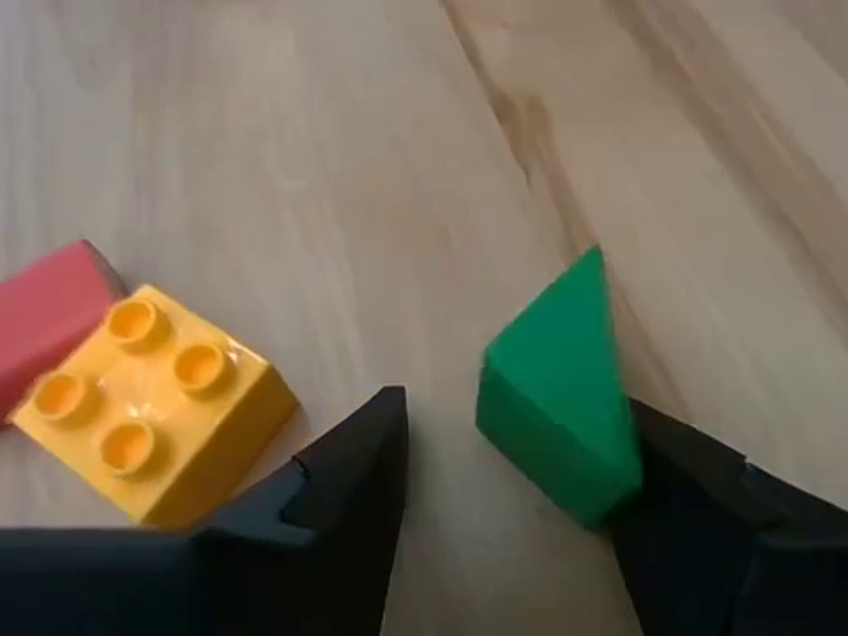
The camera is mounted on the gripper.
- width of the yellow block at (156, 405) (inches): 1.5
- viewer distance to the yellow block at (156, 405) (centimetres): 9.5
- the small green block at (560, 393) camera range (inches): 3.5
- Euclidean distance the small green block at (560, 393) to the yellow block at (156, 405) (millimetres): 67
